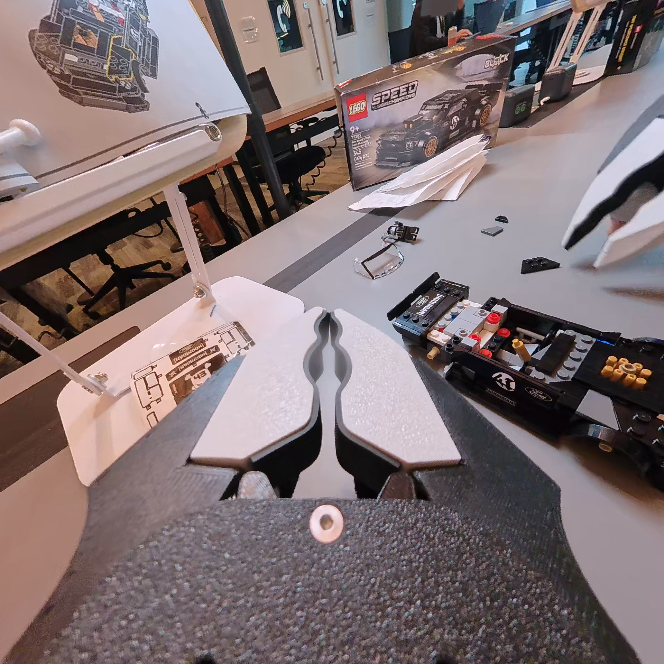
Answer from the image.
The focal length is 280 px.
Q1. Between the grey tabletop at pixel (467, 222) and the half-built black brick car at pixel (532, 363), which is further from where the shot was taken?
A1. The grey tabletop, it's more distant.

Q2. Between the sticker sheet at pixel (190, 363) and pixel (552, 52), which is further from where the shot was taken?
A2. Pixel (552, 52), it's more distant.

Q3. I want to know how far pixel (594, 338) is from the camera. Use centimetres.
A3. About 16.2 centimetres from the camera.

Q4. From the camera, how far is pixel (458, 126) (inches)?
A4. Depth: 18.4 inches.

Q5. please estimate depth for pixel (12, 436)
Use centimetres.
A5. I'd estimate 25.8 centimetres.

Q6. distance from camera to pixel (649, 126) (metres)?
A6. Roughly 0.198 metres from the viewpoint.

